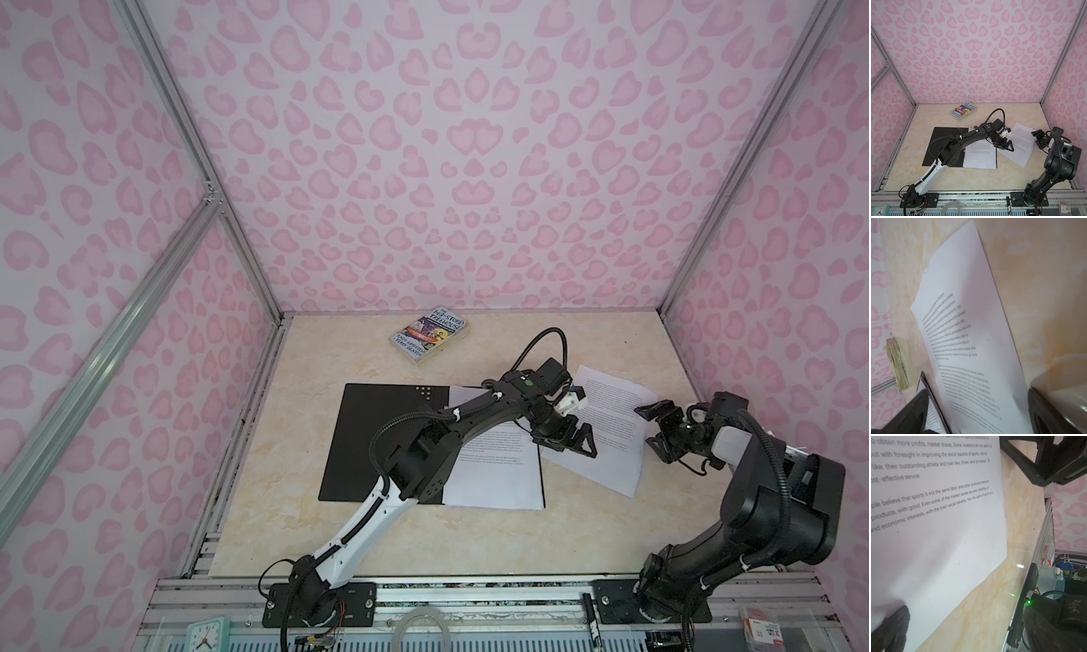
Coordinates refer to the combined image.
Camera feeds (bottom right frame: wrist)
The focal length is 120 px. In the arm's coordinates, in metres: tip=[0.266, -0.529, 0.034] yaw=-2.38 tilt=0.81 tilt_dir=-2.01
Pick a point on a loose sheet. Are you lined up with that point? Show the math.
Loose sheet: pixel (927, 548)
Going straight down, the gripper lands at: (941, 596)
Offset right in the image: about -0.012 m
Offset up in the image: about 0.046 m
Image right, in the arm's axes = (cos(yaw), sin(yaw)) = (cos(-2.38), sin(-2.38)) = (-0.724, -0.690)
Image up, in the arm's axes = (-sin(yaw), cos(yaw)) = (0.690, -0.724)
Move = offset right * image right + offset up * image up = -0.012 * (-0.724, -0.690) + 0.046 * (0.690, -0.724) = (0.040, -0.025) m
Goal = tip + move = (0.266, -0.529) + (0.040, -0.025) = (0.306, -0.554) m
Length of the move = sqrt(0.040^2 + (-0.025)^2) = 0.047 m
Lined up (within 0.02 m)? 0.047 >= 0.02, so no
